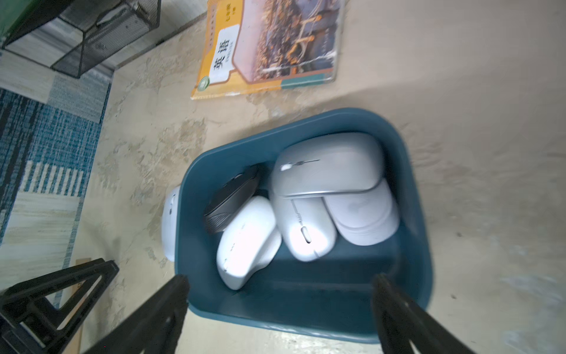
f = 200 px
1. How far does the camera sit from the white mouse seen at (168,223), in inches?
12.3
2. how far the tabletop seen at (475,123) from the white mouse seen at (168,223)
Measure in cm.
39.3
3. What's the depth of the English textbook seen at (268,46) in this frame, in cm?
30.0
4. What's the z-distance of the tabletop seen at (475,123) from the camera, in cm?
18.1
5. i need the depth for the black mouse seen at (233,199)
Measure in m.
0.234
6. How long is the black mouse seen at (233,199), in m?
0.094
